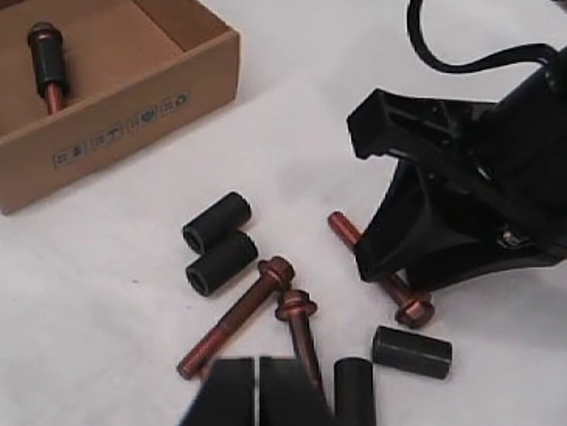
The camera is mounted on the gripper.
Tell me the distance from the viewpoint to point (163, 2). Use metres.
0.456 m.
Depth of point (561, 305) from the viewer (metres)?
0.392 m.
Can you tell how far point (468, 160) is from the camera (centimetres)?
30.0 cm.
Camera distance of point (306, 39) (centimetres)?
49.0 cm.
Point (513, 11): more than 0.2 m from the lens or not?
Yes.
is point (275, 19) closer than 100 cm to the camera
Yes.
